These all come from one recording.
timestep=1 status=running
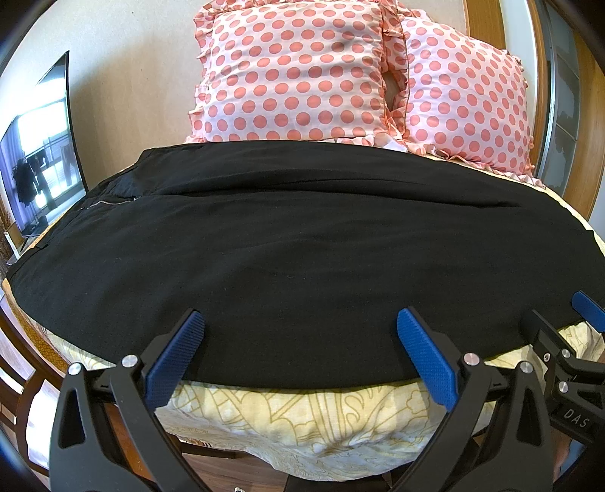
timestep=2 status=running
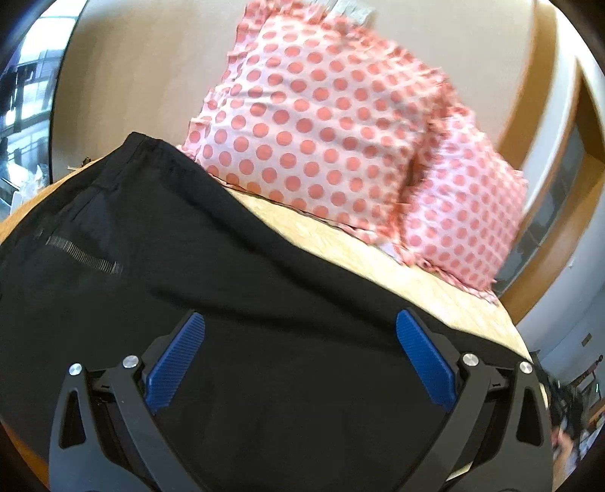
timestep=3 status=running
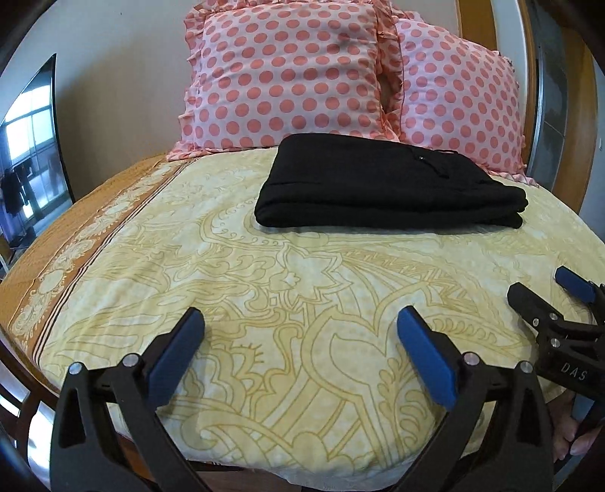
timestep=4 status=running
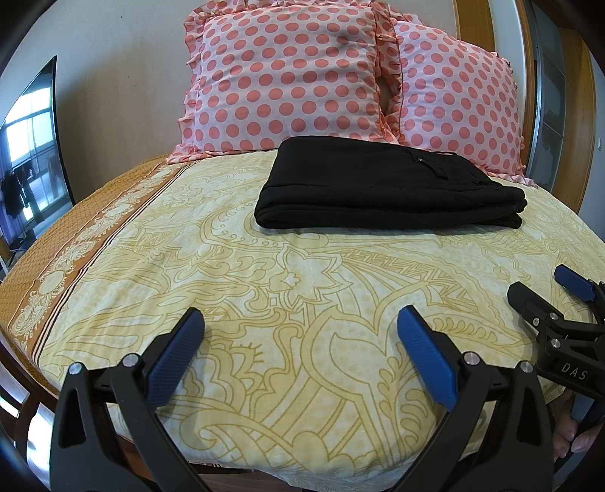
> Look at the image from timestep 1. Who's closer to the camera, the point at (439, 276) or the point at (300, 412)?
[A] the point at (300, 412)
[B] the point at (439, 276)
A
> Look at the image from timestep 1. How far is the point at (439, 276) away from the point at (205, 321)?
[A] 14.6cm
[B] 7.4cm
A
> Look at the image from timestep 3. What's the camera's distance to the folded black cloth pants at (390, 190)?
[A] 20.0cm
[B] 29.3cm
A
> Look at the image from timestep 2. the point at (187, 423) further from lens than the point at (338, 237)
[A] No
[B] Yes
A
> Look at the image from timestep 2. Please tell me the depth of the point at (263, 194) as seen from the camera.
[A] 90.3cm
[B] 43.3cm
B
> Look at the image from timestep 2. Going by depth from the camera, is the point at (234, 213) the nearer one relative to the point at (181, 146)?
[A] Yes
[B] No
A
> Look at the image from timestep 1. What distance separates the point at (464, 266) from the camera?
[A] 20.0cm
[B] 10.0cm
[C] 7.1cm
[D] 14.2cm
D
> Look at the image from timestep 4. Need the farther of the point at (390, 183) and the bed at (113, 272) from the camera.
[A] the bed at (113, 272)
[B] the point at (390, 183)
B
